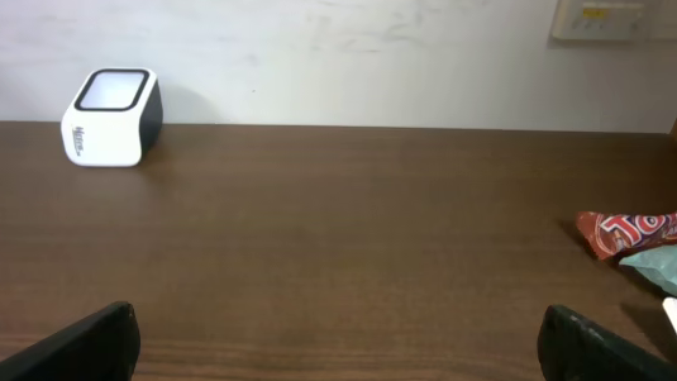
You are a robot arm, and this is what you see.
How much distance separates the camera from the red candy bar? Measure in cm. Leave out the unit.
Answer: 37.6
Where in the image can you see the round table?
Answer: no round table in view
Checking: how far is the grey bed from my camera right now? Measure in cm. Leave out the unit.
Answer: not in the image
